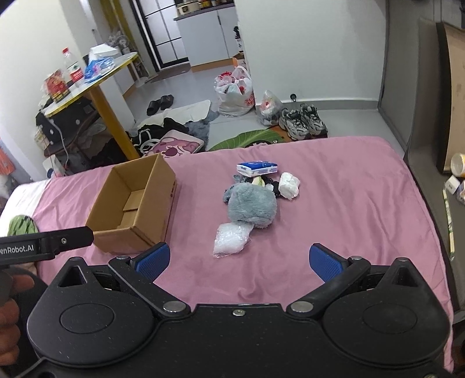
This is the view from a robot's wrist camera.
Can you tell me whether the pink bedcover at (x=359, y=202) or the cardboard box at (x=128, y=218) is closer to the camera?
pink bedcover
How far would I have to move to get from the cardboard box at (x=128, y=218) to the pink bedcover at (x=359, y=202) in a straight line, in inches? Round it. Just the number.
20
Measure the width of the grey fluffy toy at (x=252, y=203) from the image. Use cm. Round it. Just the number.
6
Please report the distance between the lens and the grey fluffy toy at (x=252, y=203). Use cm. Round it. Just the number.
34
